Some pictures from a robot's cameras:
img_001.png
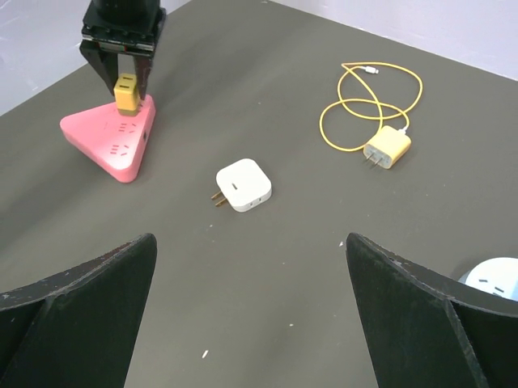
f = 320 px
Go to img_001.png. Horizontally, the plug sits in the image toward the right.
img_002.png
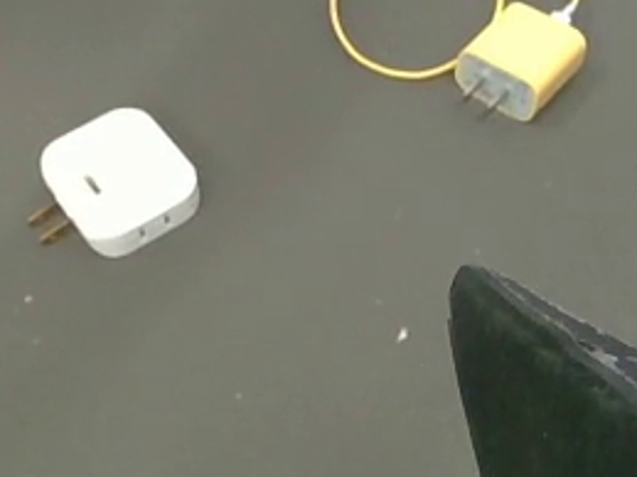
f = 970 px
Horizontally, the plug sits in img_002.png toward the right.
